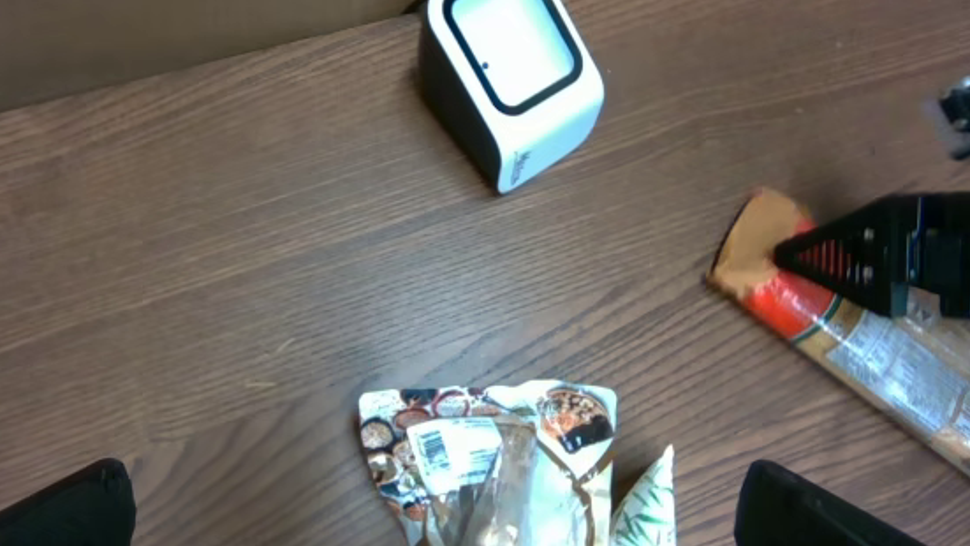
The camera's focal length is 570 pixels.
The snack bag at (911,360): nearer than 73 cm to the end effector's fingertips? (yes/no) yes
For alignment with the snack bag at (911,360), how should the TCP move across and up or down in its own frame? 31.8 cm right / 13.2 cm down
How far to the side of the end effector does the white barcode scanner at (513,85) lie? 5.3 cm right
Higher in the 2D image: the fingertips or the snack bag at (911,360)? the snack bag at (911,360)
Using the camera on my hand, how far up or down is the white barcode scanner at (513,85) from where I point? 3.1 cm up
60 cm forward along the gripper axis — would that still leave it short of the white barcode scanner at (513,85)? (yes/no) no
